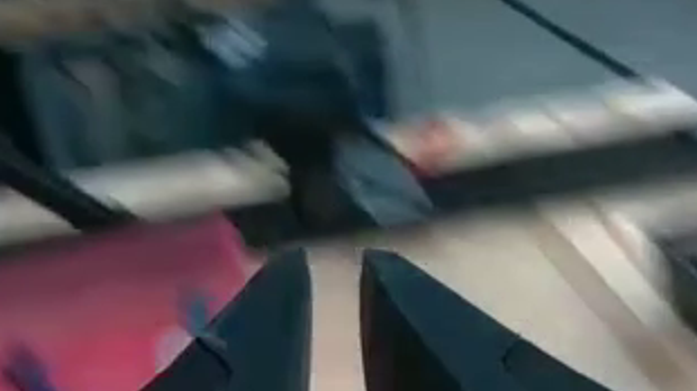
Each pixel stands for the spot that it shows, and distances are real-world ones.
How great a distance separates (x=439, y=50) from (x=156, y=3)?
6.285 feet

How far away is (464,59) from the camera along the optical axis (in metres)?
3.078

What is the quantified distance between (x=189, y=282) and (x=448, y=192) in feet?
0.738

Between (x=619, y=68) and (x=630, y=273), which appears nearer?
(x=630, y=273)

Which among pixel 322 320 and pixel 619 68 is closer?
pixel 322 320

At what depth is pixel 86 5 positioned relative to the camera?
1.421m

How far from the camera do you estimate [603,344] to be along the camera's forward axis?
47.4cm

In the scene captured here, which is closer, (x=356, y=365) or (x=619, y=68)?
(x=356, y=365)

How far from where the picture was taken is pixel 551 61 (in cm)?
297.7

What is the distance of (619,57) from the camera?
2.997 meters

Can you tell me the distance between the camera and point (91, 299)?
1.671ft

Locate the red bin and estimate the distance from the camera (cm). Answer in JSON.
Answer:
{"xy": [14, 351], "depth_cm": 49.5}

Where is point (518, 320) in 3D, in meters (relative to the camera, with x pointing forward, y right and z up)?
(0.500, 0.110, -0.081)

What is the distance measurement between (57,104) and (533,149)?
1163 millimetres

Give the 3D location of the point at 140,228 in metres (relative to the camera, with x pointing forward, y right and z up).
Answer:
(0.546, -0.158, -0.024)

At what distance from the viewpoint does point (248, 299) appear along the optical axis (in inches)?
3.41

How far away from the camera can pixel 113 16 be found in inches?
56.72

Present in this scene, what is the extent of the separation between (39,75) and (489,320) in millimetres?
1549
